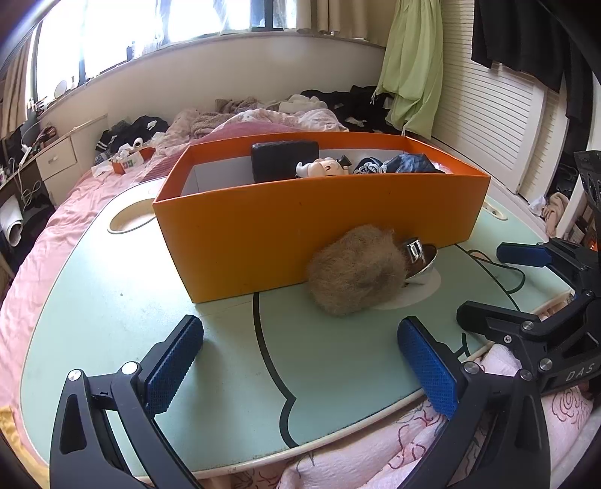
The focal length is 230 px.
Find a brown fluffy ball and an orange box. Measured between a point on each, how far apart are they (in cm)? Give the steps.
Brown fluffy ball: pixel (360, 272), depth ≈ 10.7 cm
Orange box: pixel (232, 240), depth ≈ 10.7 cm
Gap in the image plane ≈ 6.2 cm
Depth gap = 10.7 - 10.7 = 0.0 cm
Total distance = √(gap in the image plane² + depth gap²) = √(6.2² + 0.0²) = 6.2 cm
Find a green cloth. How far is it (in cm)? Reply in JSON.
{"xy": [412, 68], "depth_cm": 68.6}
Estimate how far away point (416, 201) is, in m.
0.13
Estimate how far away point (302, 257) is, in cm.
12.8
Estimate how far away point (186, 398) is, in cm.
8.3
